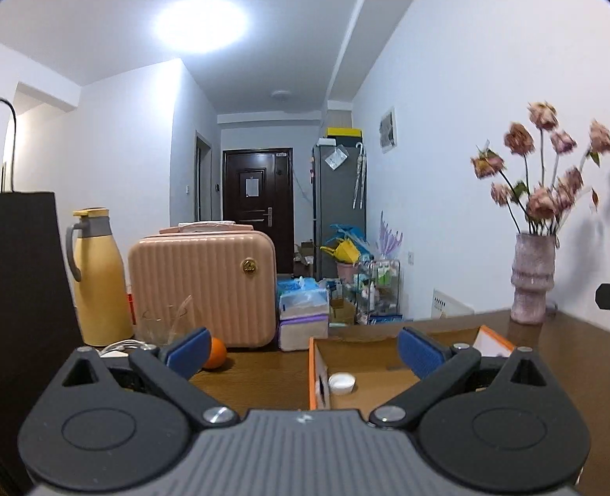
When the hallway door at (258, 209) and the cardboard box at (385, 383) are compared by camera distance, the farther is the hallway door.
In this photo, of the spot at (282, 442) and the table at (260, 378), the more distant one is the table at (260, 378).
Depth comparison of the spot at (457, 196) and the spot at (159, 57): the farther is the spot at (159, 57).
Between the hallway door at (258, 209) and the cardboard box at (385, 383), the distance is 4.58 m.
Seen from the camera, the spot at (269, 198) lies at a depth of 4.85 m.
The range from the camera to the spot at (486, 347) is 0.44 m.
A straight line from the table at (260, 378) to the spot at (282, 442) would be 0.47 m long.
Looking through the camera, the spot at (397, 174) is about 2.22 m away.
